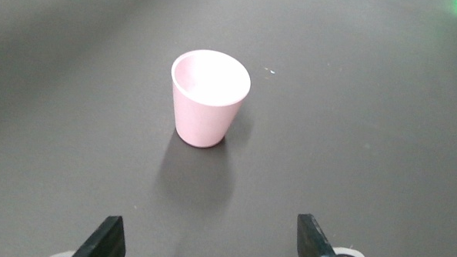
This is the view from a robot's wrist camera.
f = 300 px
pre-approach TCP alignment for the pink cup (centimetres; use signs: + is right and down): [-1.2, -9.1]
